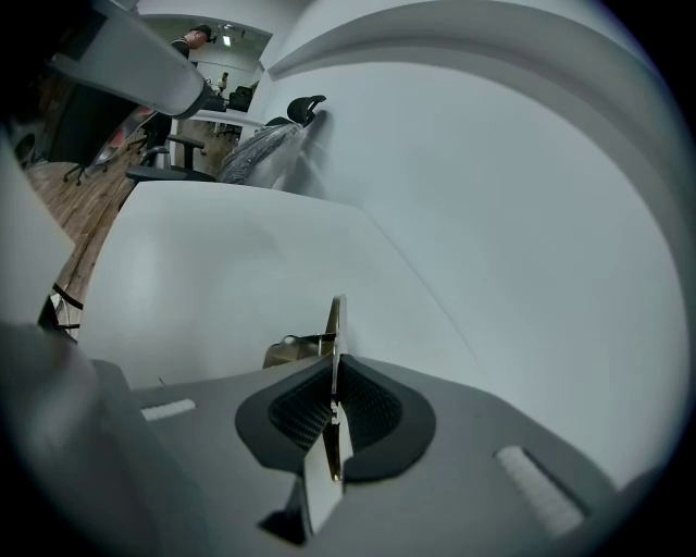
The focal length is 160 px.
Query: camera to point (486, 187) distance pls
[A] 88 cm
[B] 28 cm
[C] 60 cm
[D] 41 cm
Result: [B] 28 cm
Query: What's the distance to point (489, 285) from the camera position?
[A] 30 cm
[B] 14 cm
Result: [A] 30 cm
Query: When you look at this picture and think about how far things are from the camera, which would you say is nearer, point (306, 183) or point (306, 238)?
[A] point (306, 183)
[B] point (306, 238)
Result: [B] point (306, 238)
Query: What distance is point (421, 258) from the camera at?
[A] 87 cm
[B] 43 cm
[C] 21 cm
Result: [B] 43 cm
Query: For point (489, 187) and point (203, 200), whose distance to the camera is larger?
[A] point (203, 200)
[B] point (489, 187)
Result: [B] point (489, 187)
